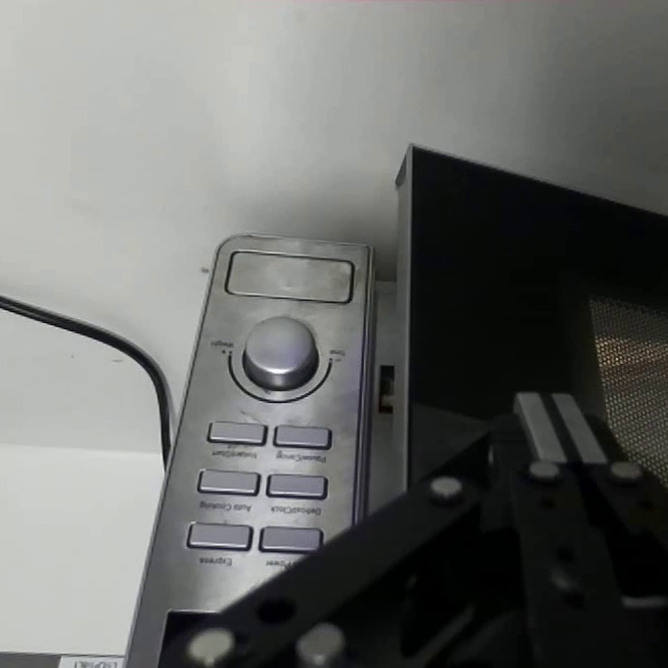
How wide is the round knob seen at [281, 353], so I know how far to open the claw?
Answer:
Close to 3.2cm.
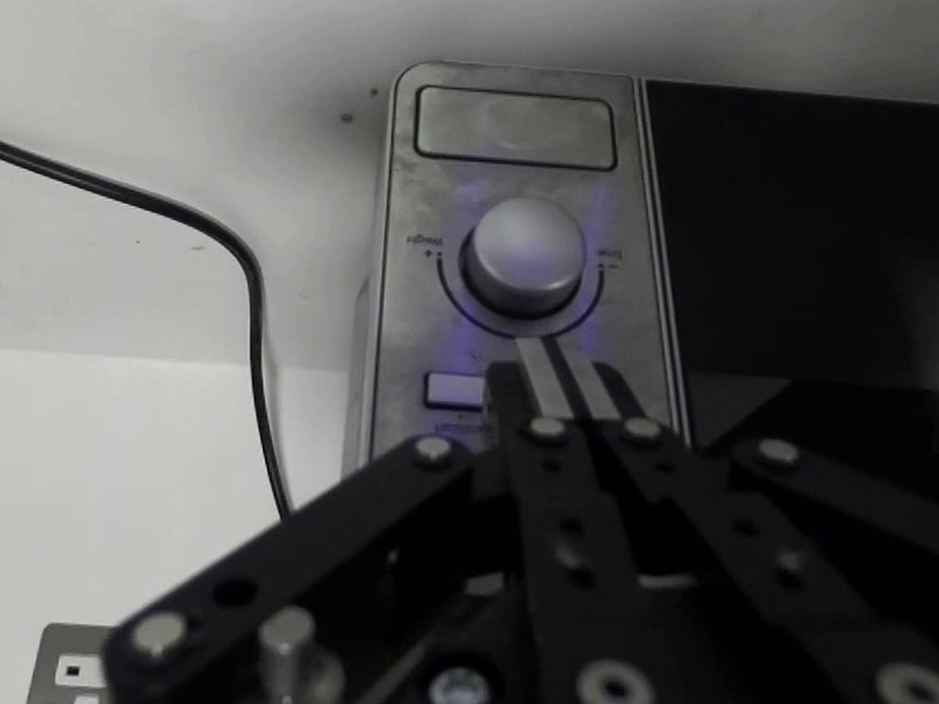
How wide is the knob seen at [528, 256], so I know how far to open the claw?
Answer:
Close to 3.1cm.
